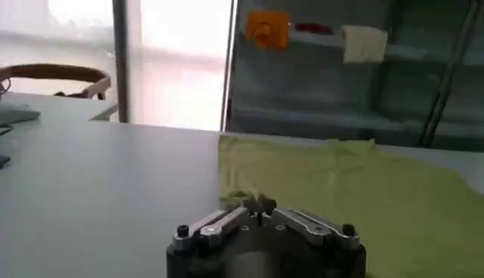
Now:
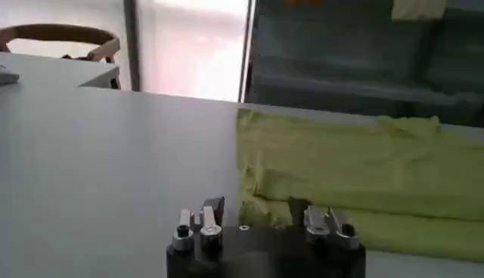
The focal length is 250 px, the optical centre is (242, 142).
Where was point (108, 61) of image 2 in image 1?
[100, 96]
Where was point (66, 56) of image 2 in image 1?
[60, 92]
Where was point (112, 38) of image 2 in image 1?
[104, 76]
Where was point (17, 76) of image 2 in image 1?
[39, 113]
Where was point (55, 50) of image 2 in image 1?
[49, 87]
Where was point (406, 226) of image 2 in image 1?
[332, 208]
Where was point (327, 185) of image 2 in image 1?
[283, 186]
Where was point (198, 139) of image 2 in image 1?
[189, 158]
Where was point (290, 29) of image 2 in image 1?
[263, 69]
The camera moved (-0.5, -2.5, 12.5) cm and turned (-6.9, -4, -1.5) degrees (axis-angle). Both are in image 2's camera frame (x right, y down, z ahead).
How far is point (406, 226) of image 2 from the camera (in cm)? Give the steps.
Same point in image 1: (332, 208)
Lens distortion: small
With the camera's turn undone = (332, 208) rotated by (6.9, 4, 1.5) degrees = (348, 181)
Disparity in x = 348 - 406 = -58 px
Pixels from centre = 348 - 242 = 106 px
Depth = (focal length * move right - pixels from centre * move ahead) / disparity = (250 * (-0.5) - 106 * 12.5) / (-58) = (-125 - 1325) / (-58) = -1450 / (-58) = 25.0 cm
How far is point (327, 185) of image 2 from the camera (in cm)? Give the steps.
Same point in image 1: (283, 186)
Lens distortion: small
With the camera's turn undone = (283, 186) rotated by (6.9, 4, 1.5) degrees = (300, 157)
Disparity in y = 157 - 185 = -28 px
Pixels from centre = 157 - 142 = 15 px
Depth = (focal length * move down - pixels from centre * move ahead) / disparity = (250 * (-2.5) - 15 * 12.5) / (-28) = (-625 - 187.5) / (-28) = -812.5 / (-28) = 29.0 cm
